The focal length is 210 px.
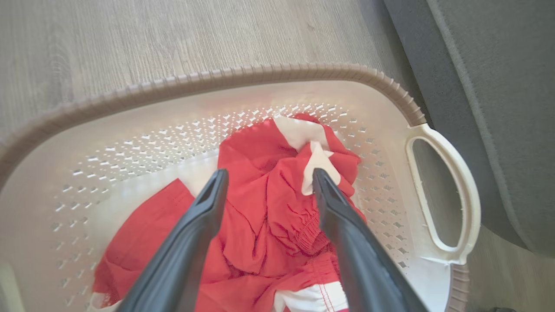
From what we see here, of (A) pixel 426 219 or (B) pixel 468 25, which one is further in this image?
(B) pixel 468 25

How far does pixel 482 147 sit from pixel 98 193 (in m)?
0.398

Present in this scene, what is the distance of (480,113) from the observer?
0.235 meters

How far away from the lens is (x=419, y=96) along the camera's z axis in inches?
14.22

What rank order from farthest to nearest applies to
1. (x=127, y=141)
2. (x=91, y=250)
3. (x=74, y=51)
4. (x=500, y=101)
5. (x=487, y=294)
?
(x=487, y=294) > (x=74, y=51) > (x=500, y=101) > (x=91, y=250) > (x=127, y=141)

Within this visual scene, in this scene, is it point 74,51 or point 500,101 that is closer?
point 500,101

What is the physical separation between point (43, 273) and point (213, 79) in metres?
0.155

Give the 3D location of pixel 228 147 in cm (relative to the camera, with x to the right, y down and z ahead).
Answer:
(-4.5, -0.2, 20.0)

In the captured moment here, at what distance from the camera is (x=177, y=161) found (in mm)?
193

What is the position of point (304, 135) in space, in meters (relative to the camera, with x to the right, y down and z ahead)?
(0.028, -0.013, 0.204)

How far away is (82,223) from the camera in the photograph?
155mm

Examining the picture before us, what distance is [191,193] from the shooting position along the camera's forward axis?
0.192 meters

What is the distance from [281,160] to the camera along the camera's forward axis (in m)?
0.198

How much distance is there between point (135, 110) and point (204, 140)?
71 mm

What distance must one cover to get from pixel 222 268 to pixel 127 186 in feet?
0.360

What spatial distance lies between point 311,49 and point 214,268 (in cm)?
31.5

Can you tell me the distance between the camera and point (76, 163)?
126 millimetres

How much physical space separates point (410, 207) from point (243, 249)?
0.497 ft

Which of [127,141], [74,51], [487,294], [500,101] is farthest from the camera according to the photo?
[487,294]

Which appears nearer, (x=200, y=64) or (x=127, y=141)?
(x=127, y=141)

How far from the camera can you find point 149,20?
0.270 metres

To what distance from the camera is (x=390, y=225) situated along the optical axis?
0.205 meters

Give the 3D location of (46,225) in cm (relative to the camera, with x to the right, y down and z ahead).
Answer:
(-14.2, 4.7, 12.4)
